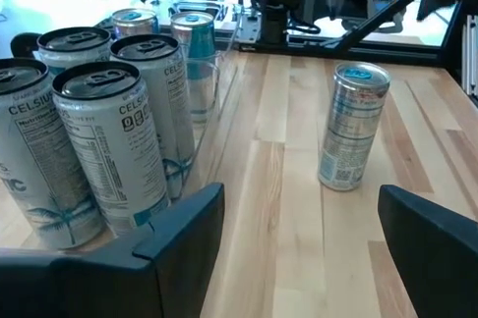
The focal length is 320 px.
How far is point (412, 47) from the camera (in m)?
0.678
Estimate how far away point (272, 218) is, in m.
0.330
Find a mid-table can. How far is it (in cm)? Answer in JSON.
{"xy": [361, 79], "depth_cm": 29.6}
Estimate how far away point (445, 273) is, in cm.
7.2
